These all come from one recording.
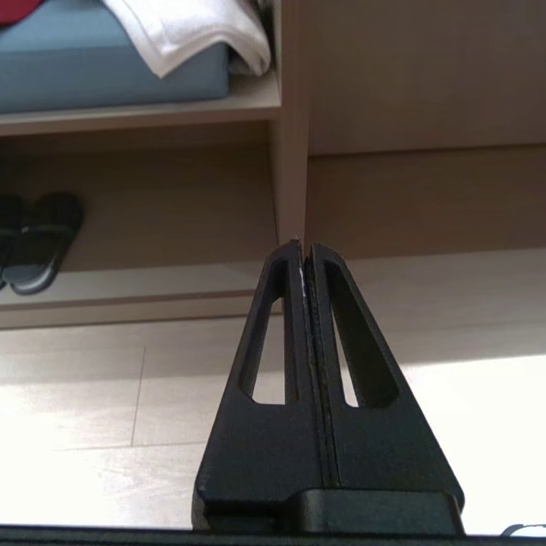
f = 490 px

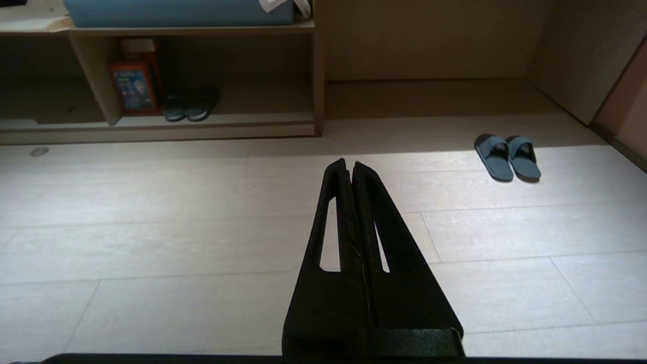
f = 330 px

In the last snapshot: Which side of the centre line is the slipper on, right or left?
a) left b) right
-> b
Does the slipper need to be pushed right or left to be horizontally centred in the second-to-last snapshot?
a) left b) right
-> b
